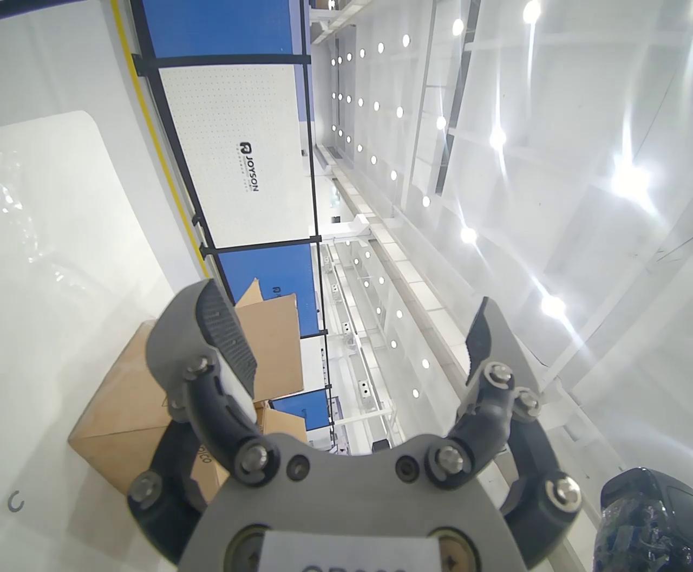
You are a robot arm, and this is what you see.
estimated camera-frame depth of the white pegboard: 1.89 m
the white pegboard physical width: 0.94 m
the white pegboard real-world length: 1.42 m
